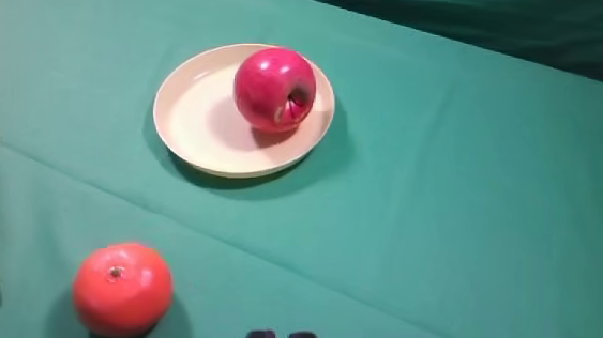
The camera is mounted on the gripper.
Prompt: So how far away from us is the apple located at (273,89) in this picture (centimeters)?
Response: 47.7 centimeters or so.

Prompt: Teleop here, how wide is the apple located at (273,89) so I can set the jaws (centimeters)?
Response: About 7.9 centimeters across.

